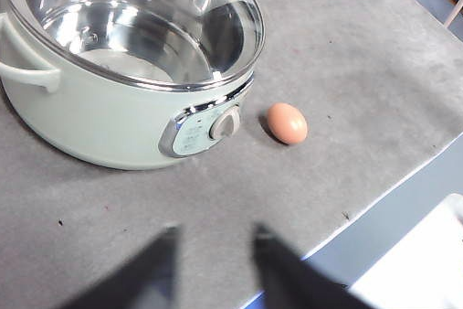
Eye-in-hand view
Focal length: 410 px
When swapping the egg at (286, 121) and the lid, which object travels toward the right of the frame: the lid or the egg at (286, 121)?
the lid
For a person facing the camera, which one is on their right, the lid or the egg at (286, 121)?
the lid
